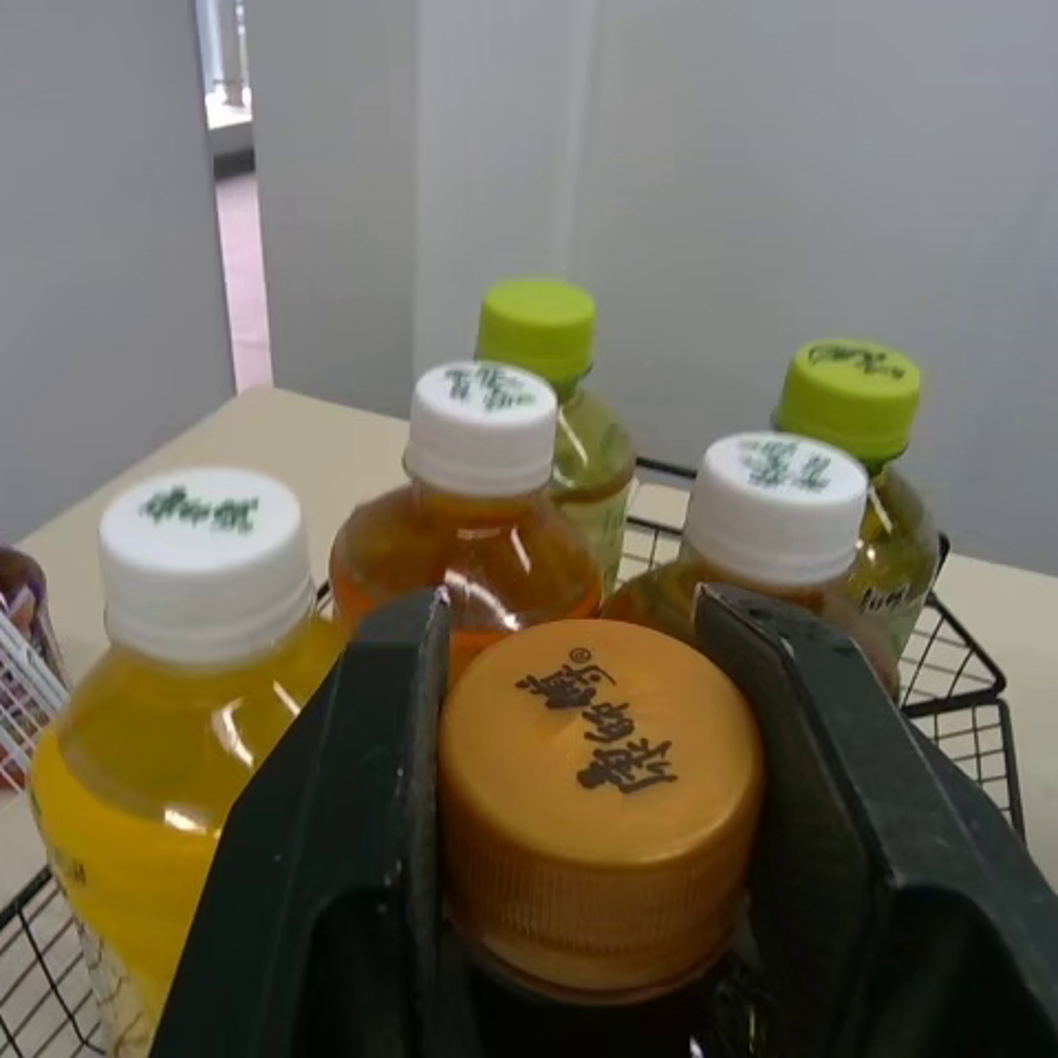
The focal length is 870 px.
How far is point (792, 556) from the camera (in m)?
0.153
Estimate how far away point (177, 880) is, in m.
0.131
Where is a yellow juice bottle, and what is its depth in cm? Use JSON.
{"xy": [219, 640], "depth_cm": 12.3}
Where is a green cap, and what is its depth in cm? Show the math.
Position in the image: (851, 391)
Endpoints: (788, 379), (913, 415)
Size in pixels = √((913 - 788)² + (415 - 379)²) = 130 px
Actual size ≈ 2.9 cm
Depth = focal length × actual size / size in pixels = 870 × 2.9 / 130 = 19.4 cm
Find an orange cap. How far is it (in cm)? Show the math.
Position in the image: (600, 770)
Endpoints: (600, 620), (600, 999)
Size in pixels = 999 - 620 = 379 px
Actual size ≈ 3.5 cm
Depth = focal length × actual size / size in pixels = 870 × 3.5 / 379 = 8.0 cm
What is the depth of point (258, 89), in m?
0.816
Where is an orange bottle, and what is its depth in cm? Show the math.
Position in the image: (474, 530)
Endpoints: (331, 553), (549, 496)
Size in pixels = √((549 - 331)² + (553 - 496)²) = 225 px
Actual size ≈ 5.1 cm
Depth = focal length × actual size / size in pixels = 870 × 5.1 / 225 = 19.7 cm
